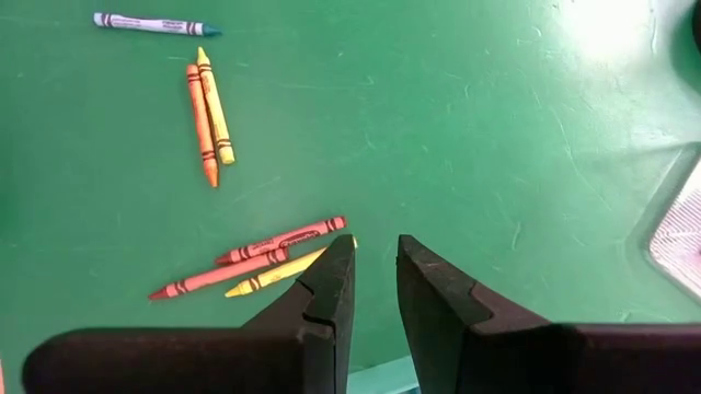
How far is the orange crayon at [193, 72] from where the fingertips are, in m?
approx. 0.220 m
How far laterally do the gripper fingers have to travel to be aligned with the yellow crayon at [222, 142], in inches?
left by 3.9 in
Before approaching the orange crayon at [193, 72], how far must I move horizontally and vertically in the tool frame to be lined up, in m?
left by 0.123 m / up by 0.048 m
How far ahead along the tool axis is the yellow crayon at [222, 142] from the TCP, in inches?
approx. 5.9 in
